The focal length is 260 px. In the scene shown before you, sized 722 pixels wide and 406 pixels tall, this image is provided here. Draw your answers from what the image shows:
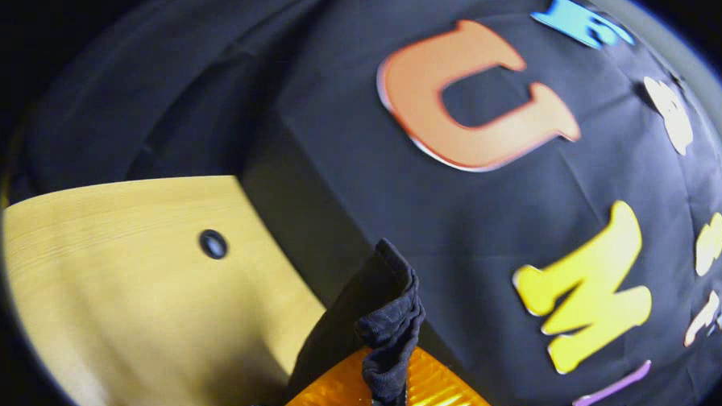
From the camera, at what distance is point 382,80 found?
0.390 metres

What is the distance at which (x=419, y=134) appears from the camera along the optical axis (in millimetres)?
383

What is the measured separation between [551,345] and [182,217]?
0.720m

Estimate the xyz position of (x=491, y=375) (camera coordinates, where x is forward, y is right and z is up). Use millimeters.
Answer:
(367, 264, -400)

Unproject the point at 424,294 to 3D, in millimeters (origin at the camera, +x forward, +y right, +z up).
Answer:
(393, 104, -172)

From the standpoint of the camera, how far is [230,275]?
34.1cm

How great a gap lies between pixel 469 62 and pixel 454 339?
1.868ft

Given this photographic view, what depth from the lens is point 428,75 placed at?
1.230ft

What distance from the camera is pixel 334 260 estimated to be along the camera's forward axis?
44.1 cm

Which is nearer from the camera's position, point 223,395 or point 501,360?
point 223,395

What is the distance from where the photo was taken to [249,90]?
453 mm

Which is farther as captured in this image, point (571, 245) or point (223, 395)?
point (571, 245)

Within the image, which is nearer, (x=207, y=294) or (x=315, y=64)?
(x=207, y=294)

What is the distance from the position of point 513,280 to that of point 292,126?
1.588 ft

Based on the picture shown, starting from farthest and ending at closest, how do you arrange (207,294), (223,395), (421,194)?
(421,194) → (207,294) → (223,395)

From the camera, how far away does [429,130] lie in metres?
0.380

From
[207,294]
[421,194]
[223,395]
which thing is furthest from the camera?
[421,194]

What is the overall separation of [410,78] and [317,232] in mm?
338

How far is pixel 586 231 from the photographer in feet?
1.056

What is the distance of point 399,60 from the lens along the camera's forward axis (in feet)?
1.257

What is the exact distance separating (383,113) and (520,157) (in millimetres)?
232

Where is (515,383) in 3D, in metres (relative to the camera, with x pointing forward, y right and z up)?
(0.351, 0.328, -0.435)

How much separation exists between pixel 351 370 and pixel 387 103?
0.404 metres
